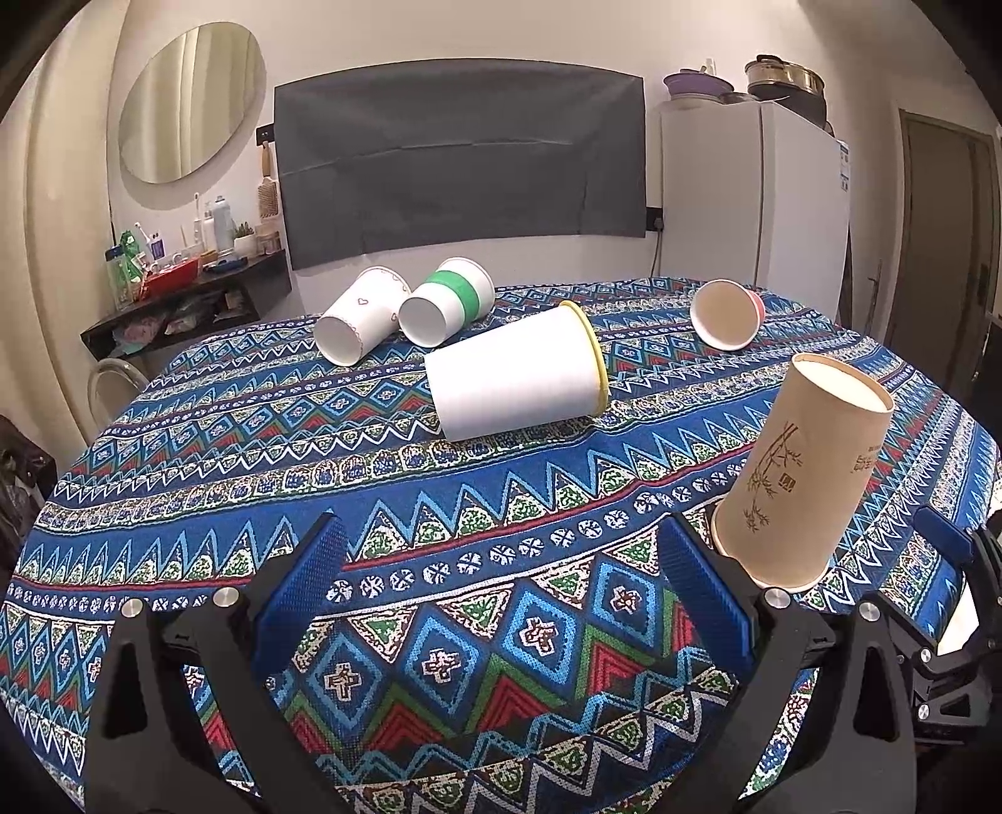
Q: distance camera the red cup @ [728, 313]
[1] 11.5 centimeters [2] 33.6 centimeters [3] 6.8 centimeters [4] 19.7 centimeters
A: 2
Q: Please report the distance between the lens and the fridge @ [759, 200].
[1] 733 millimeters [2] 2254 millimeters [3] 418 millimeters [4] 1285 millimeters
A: 1
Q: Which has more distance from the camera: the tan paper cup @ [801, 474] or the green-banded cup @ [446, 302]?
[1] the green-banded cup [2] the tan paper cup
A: 1
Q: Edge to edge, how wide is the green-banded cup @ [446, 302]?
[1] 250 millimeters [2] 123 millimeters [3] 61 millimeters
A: 3
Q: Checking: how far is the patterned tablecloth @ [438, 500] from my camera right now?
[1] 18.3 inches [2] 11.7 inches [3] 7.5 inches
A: 3
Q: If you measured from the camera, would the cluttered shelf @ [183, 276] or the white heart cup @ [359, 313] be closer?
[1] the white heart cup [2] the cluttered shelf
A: 1
